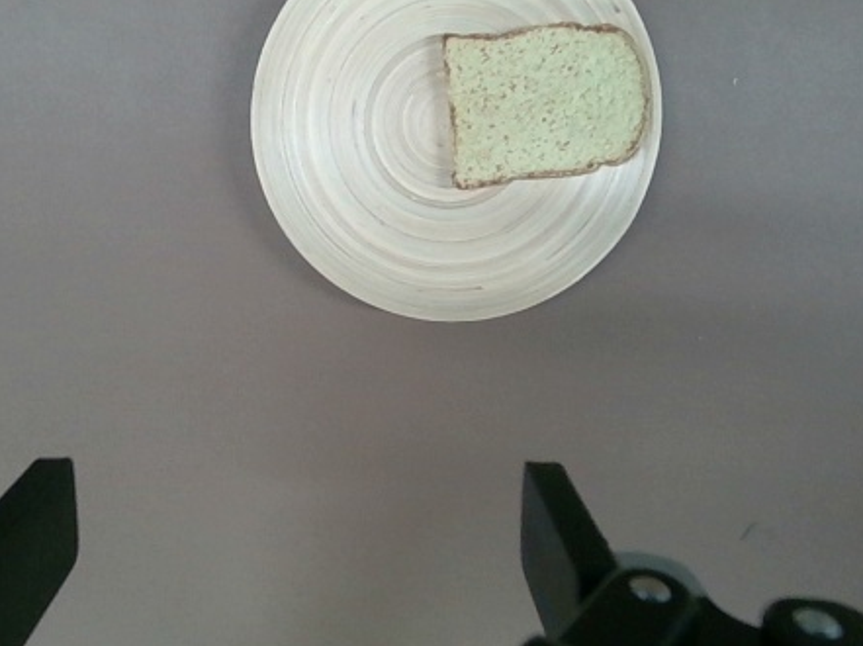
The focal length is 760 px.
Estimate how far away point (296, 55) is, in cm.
56.3
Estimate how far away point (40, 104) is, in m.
0.598
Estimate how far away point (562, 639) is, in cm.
9.3
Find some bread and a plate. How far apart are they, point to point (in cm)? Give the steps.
Bread: at (546, 98), depth ≈ 55.3 cm
Plate: at (351, 108), depth ≈ 58.3 cm
Gap across the image ≈ 14.3 cm
Depth gap = 58.3 − 55.3 = 3.0 cm
Distance = √(gap across the image² + depth gap²) = √(14.3² + 3.0²) = 14.6 cm
